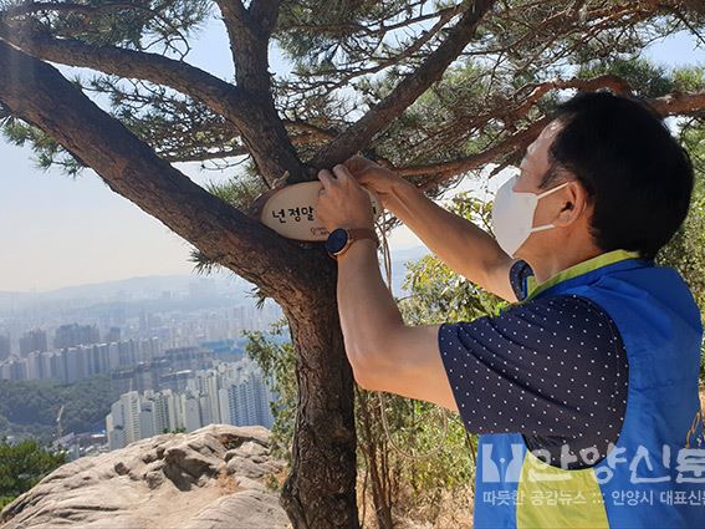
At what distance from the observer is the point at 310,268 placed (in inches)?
52.2

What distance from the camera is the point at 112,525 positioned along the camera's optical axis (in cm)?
475

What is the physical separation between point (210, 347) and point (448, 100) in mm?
17238

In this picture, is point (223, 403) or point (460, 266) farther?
point (223, 403)

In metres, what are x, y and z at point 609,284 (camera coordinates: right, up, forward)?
(0.31, -0.02, 0.77)

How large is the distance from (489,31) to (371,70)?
0.85 metres

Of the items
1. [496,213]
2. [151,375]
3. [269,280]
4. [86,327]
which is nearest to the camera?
[496,213]

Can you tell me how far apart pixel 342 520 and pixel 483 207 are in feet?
6.03

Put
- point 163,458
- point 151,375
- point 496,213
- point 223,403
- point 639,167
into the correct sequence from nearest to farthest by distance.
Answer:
point 639,167 → point 496,213 → point 163,458 → point 223,403 → point 151,375

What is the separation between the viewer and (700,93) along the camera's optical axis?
3025mm

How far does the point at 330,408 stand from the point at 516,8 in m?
2.43

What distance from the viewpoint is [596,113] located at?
33.0 inches

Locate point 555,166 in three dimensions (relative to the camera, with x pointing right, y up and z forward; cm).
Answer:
(28, 14, 88)

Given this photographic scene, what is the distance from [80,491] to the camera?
5.58m

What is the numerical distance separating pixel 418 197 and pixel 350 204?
0.81 feet

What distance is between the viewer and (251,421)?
9.94 meters

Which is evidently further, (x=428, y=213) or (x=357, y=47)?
(x=357, y=47)

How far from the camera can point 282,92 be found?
2.79 m

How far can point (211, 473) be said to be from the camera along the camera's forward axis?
226 inches

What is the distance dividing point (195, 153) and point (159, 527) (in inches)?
132

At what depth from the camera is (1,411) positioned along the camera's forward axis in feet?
59.4

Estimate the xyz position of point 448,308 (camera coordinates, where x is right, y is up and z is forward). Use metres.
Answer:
(0.46, -0.21, 3.01)
